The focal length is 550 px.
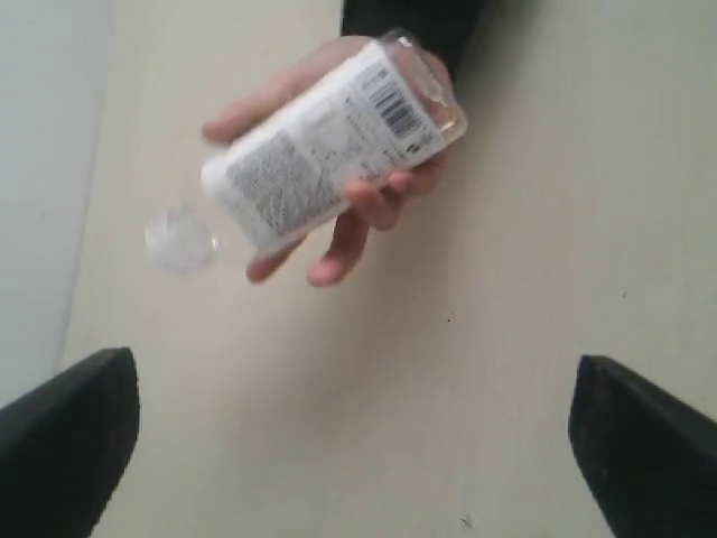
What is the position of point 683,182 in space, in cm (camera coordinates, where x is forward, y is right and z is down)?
(33.1, 19.5, -3.7)

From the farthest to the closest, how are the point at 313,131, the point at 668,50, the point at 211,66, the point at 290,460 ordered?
1. the point at 211,66
2. the point at 290,460
3. the point at 668,50
4. the point at 313,131

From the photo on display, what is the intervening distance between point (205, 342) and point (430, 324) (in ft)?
0.641

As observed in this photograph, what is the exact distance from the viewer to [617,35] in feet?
1.156

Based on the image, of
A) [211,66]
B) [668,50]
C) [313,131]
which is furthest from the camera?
[211,66]

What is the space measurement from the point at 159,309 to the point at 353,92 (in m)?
0.322

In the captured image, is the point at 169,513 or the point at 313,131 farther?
the point at 169,513

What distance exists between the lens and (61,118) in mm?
487

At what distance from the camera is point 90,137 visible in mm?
517

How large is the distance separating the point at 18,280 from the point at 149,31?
25.1cm

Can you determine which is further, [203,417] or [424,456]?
[203,417]

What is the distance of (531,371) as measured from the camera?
35.4 centimetres

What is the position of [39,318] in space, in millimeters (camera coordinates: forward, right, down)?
(481, -273, 64)

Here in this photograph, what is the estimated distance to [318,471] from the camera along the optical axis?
40.6cm

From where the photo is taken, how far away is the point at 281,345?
429mm

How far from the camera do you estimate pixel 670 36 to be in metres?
0.340

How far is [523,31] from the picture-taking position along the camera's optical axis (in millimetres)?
376

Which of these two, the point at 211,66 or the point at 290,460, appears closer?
the point at 290,460

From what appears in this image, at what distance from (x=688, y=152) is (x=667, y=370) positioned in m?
0.129

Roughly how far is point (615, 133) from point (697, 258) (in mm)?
89

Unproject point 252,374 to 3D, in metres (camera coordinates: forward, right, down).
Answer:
(0.438, -0.082, 0.104)

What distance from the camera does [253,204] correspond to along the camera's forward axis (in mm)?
261

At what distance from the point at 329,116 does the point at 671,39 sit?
9.25 inches
